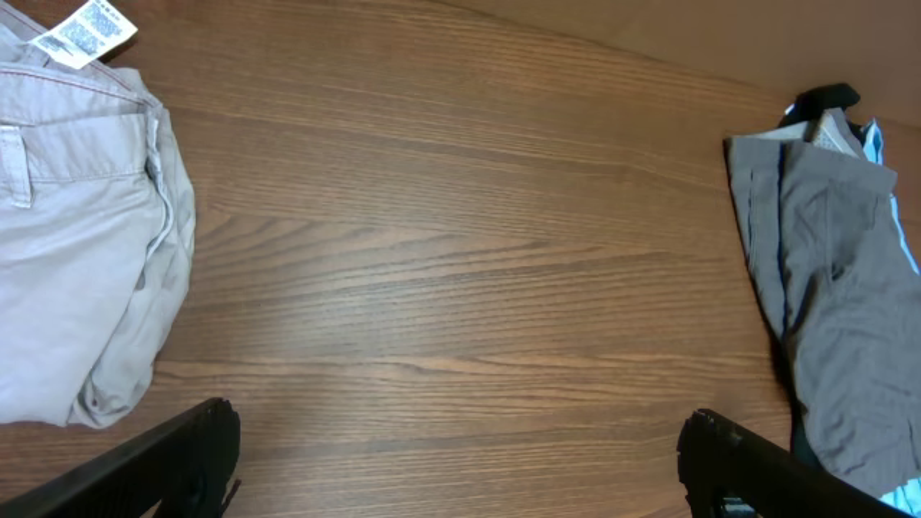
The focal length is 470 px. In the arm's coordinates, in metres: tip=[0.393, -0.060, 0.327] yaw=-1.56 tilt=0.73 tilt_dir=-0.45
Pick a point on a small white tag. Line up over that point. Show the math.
Small white tag: at (97, 29)
Spot straight below the gripper: (317, 364)
Offset right in the image ≈ -0.185 m
Offset up in the image ≈ 0.260 m
Image right, in the arm's axes = (cos(yaw), sin(yaw)) = (cos(-1.56), sin(-1.56)) = (0.011, -1.000)
Image up, in the arm's axes = (-sin(yaw), cos(yaw)) = (1.000, 0.011)
Move = offset right × image right + offset up × image up = -0.185 × (0.011, -1.000) + 0.260 × (1.000, 0.011) = (0.258, 0.188) m
Target = tip + move = (0.393, -0.060) + (0.258, 0.188) = (0.651, 0.128) m
Length of the move = √(0.258² + 0.188²) = 0.319 m
Lined up before the move (within 0.02 m)? 0.319 ≥ 0.02, so no
